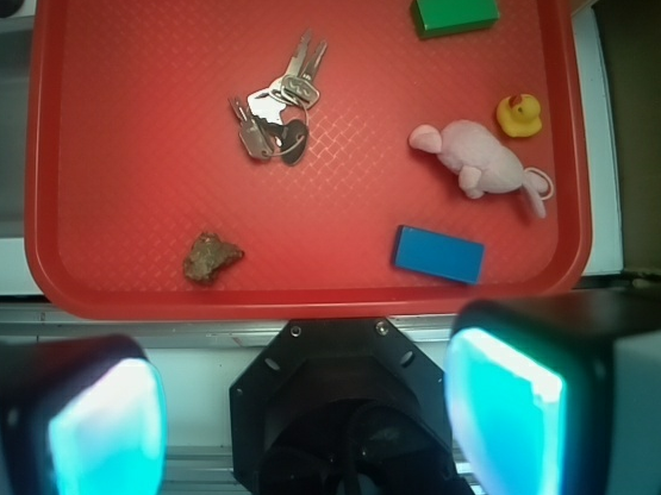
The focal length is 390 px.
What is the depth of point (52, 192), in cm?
28.4
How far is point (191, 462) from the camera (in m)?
0.284
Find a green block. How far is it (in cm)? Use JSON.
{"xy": [454, 13], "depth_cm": 28.9}
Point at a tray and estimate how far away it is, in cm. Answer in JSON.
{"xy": [126, 71], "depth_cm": 29.4}
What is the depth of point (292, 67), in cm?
29.3
